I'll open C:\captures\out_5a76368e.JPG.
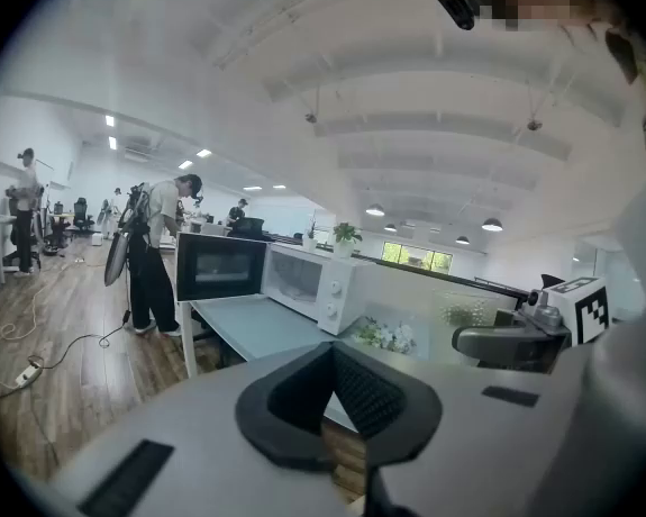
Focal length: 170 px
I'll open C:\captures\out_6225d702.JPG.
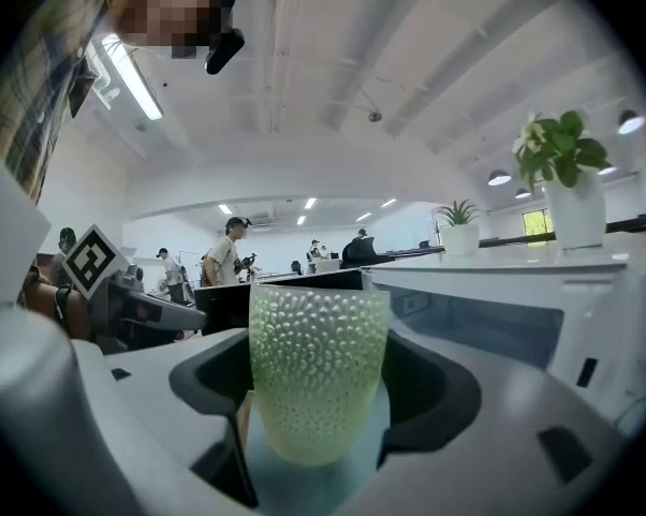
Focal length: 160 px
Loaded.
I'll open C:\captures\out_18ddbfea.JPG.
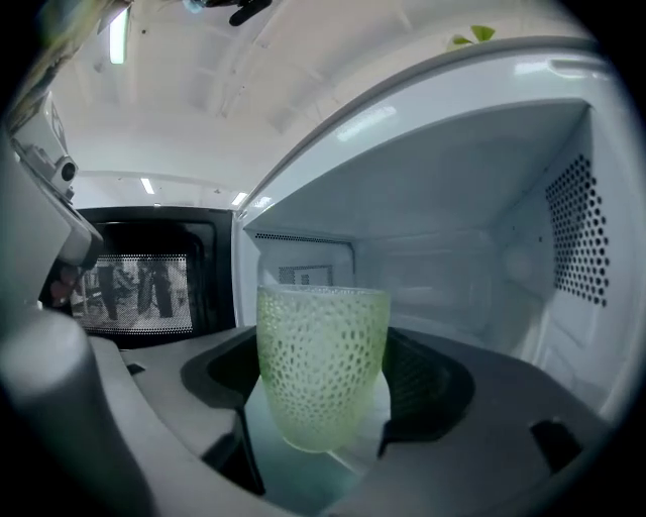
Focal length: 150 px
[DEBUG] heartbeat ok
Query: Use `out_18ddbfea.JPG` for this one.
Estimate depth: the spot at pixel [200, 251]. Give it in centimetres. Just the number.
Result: 17.0
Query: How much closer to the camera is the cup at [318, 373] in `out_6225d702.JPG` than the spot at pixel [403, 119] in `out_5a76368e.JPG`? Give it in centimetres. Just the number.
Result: 238.1
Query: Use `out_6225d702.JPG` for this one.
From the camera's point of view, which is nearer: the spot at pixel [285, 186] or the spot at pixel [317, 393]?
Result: spot at pixel [317, 393]
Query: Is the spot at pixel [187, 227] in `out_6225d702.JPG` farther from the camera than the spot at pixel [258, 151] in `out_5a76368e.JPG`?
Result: Yes
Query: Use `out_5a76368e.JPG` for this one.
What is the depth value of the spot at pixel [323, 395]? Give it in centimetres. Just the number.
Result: 8.7
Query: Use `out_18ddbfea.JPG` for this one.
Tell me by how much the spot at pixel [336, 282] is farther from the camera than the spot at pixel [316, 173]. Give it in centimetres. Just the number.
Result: 27.2
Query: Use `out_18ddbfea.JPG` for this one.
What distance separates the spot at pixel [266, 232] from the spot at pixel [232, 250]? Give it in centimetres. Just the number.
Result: 5.6
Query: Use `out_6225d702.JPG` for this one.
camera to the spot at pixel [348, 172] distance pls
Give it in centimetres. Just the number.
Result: 282.3
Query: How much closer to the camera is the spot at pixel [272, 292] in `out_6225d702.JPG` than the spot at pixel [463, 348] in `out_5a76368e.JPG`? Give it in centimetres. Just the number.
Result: 2.5
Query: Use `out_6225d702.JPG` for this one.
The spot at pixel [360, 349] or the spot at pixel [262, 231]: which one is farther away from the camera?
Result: spot at pixel [262, 231]
